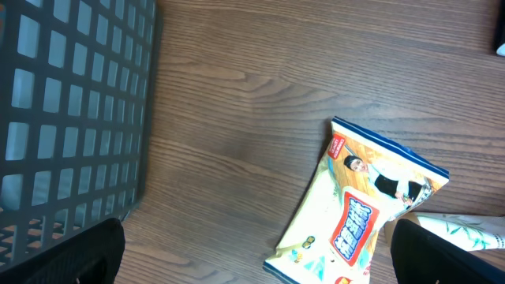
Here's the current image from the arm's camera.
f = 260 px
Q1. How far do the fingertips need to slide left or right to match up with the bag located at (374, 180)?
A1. right by 134 mm

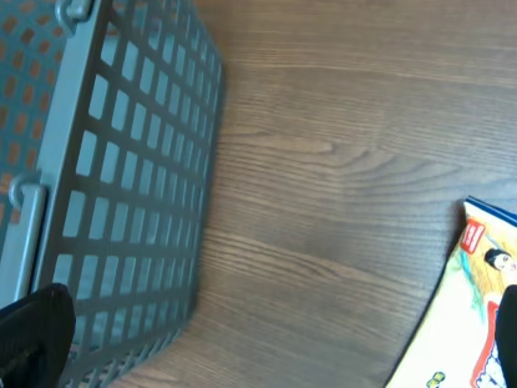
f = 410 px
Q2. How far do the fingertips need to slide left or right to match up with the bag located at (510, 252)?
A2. right by 189 mm

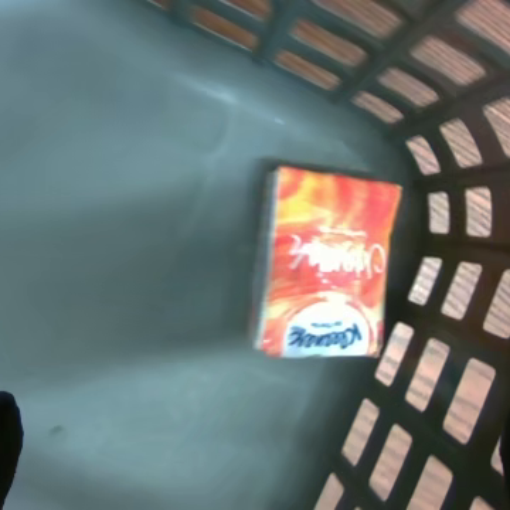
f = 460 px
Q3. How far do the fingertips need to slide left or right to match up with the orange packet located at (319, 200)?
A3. right by 28 mm

